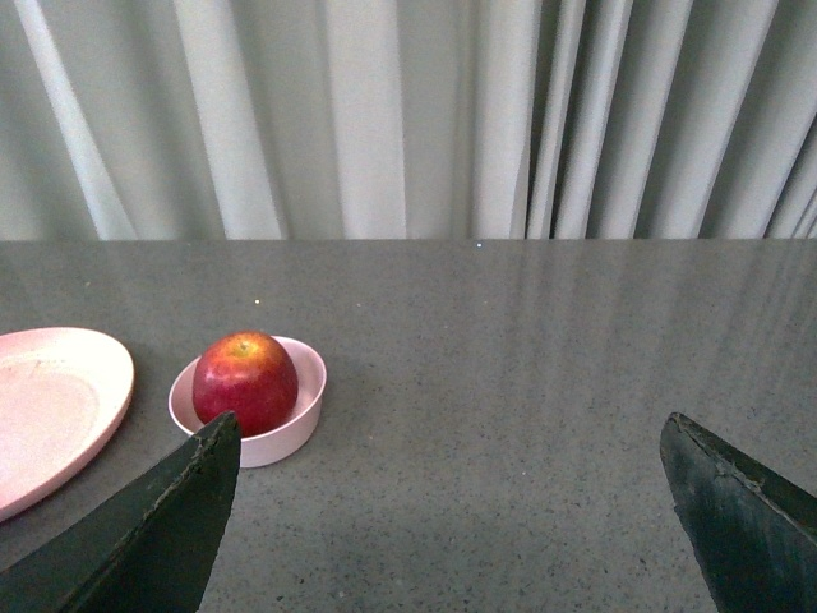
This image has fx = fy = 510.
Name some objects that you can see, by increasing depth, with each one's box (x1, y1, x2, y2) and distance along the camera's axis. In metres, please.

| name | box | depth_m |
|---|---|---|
| red apple | [193, 331, 299, 437] | 0.365 |
| pink bowl | [169, 336, 327, 467] | 0.371 |
| pink plate | [0, 328, 134, 521] | 0.444 |
| white curtain | [0, 0, 817, 240] | 0.635 |

